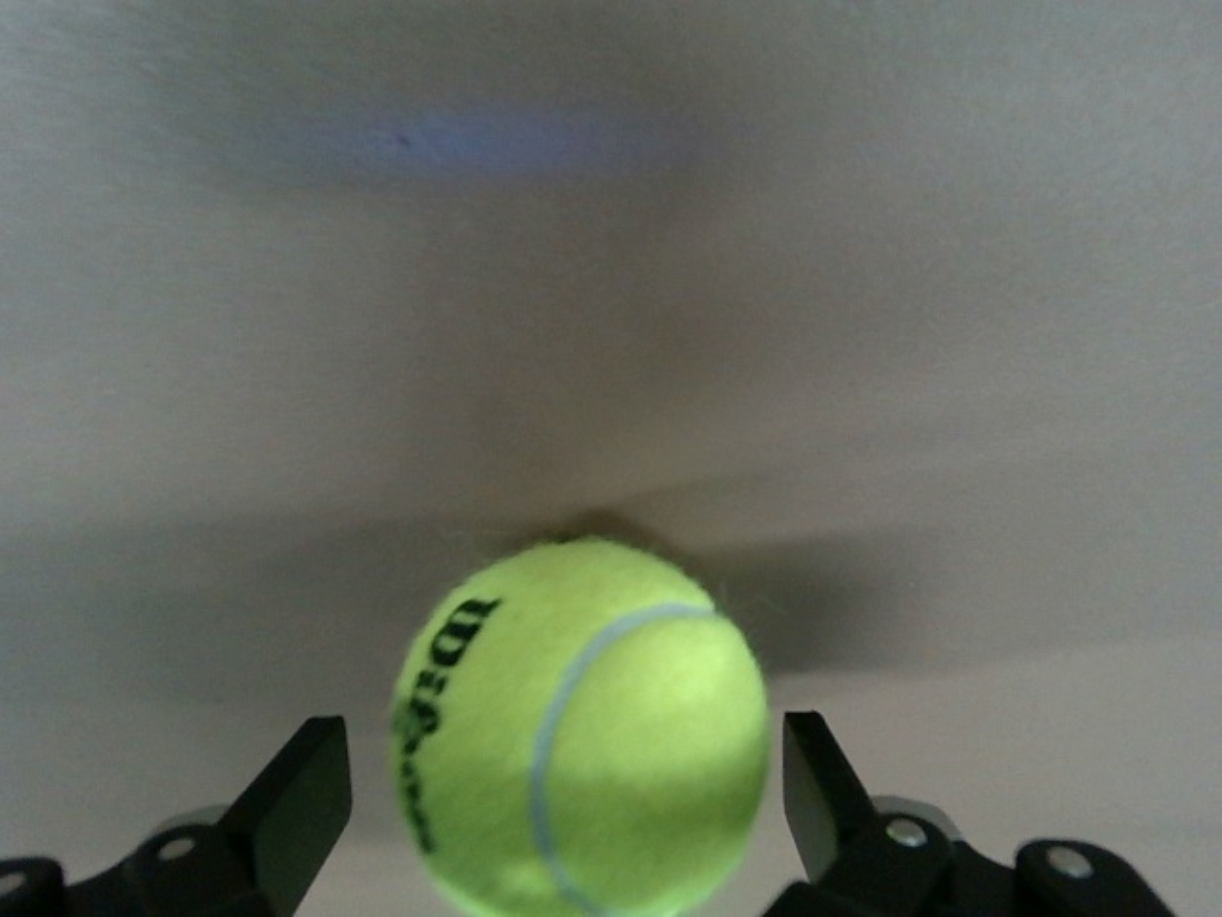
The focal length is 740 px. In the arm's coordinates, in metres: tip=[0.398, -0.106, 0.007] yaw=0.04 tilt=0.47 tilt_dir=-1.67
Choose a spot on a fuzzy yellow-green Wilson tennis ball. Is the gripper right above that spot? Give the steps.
Fuzzy yellow-green Wilson tennis ball: at (579, 749)
Where the gripper would land: (574, 673)
Gap right in the image ≈ 0.007 m
Gap up in the image ≈ 0.039 m, ignoring height (the point only appears below the landing spot because of the viewpoint)
Image right, in the arm's axes = (cos(yaw), sin(yaw)) = (cos(0.04), sin(0.04)) = (0.999, 0.040)
Image up, in the arm's axes = (-sin(yaw), cos(yaw)) = (-0.040, 0.999)
Move = gap right × image right + gap up × image up = 0.007 × (0.999, 0.040) + 0.039 × (-0.040, 0.999) = (0.005, 0.039) m
Goal = tip + move = (0.398, -0.106) + (0.005, 0.039) = (0.403, -0.067) m
Distance to move = √(0.005² + 0.039²) = 0.039 m
Lined up (within 0.02 m)? 0.039 ≥ 0.02, so no
